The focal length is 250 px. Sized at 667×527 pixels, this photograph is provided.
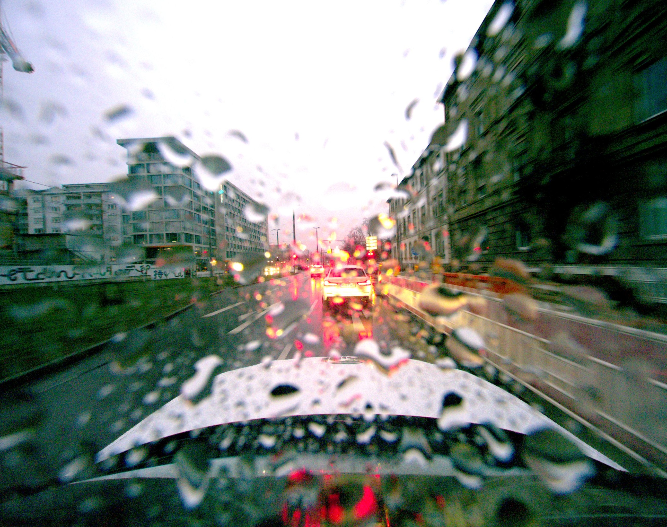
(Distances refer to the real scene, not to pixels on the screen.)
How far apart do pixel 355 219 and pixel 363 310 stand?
35.5 m

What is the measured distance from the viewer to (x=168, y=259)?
6967 cm

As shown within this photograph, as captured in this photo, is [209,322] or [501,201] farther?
[501,201]

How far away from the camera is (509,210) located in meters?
13.6

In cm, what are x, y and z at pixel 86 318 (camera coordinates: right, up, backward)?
(-742, -165, -734)

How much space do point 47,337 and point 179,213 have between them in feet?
234

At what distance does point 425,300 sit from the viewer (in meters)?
5.78

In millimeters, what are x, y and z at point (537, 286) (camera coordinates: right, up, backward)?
(3484, -425, -4357)

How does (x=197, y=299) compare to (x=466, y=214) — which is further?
(x=466, y=214)

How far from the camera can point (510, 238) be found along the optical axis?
13681 mm

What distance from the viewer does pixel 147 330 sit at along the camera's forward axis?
5.98m

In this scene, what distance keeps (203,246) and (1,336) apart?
7643 cm

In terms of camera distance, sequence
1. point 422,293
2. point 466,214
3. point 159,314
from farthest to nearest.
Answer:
point 466,214, point 159,314, point 422,293

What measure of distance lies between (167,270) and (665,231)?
6124 cm

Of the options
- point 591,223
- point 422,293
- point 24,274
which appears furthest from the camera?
point 24,274

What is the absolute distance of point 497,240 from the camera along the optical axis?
14.8 m

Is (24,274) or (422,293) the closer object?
(422,293)

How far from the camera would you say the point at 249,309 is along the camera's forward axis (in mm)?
8255

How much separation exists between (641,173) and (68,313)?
20.3 m

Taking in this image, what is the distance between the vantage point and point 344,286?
8090mm

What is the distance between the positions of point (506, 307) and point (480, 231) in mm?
16032

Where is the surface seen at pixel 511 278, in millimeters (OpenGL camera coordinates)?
(3406, -312, -4910)

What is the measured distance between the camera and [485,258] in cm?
1615
